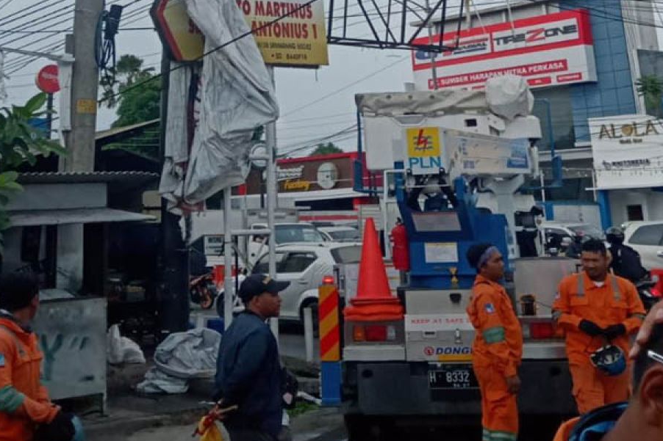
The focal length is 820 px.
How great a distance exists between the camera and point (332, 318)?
753 centimetres

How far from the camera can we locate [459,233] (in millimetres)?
7121

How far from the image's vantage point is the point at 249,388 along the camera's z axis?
14.5ft

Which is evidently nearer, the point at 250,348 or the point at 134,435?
the point at 250,348

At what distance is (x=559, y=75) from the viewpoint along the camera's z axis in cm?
3340

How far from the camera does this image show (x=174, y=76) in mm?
9912

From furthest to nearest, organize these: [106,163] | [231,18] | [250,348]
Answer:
1. [106,163]
2. [231,18]
3. [250,348]

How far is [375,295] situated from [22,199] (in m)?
3.38

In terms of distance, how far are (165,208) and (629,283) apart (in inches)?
241

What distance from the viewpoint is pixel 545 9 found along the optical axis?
35.4 meters

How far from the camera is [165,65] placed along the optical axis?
1006 centimetres

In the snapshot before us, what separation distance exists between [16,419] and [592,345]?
13.1 feet

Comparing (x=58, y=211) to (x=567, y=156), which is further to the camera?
(x=567, y=156)

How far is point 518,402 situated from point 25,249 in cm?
508

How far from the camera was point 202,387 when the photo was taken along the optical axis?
29.9ft

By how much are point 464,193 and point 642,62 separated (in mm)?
27639

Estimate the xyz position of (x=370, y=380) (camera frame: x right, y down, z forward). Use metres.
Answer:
(0.31, 1.31, 6.70)

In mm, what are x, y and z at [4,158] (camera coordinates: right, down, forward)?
(-2833, -541, 6967)

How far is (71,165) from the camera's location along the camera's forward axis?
8950mm

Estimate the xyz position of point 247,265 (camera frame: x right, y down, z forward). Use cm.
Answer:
(-106, 56, 1020)

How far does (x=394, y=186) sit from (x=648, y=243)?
9499 millimetres

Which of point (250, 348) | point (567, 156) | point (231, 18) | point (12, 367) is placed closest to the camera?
point (12, 367)
